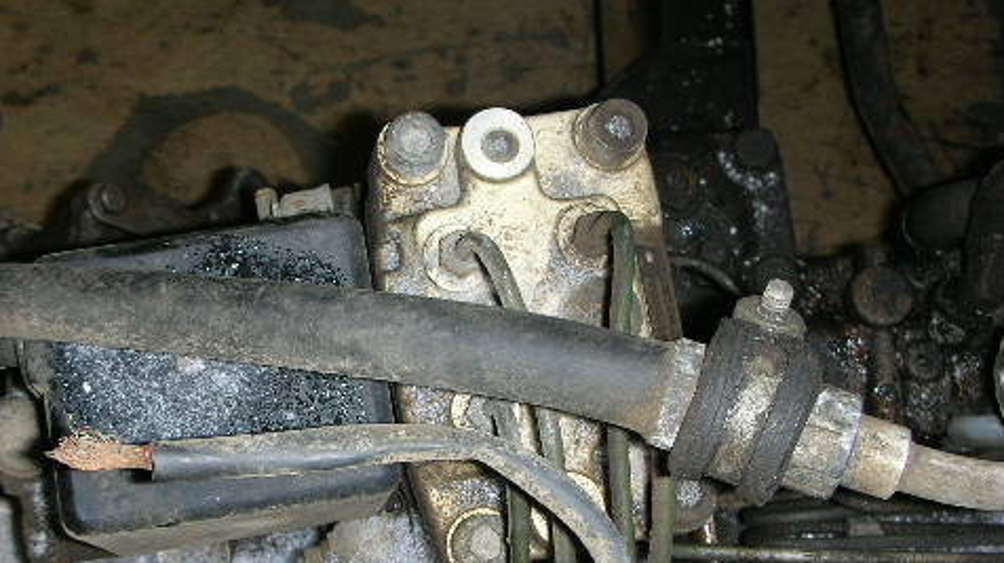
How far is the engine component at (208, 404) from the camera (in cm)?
41.2
